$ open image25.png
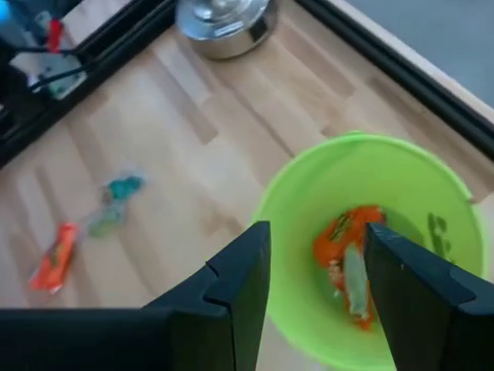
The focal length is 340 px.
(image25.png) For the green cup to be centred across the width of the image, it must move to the left.
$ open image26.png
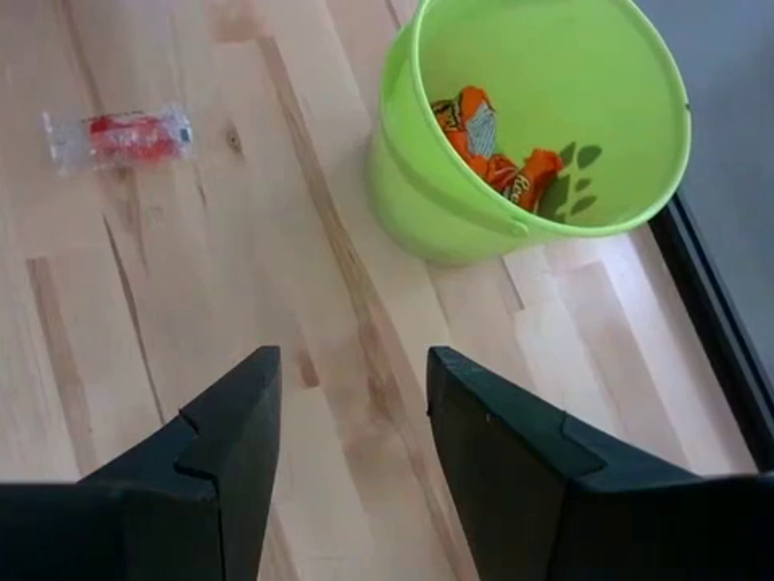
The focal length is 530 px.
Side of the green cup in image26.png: right.
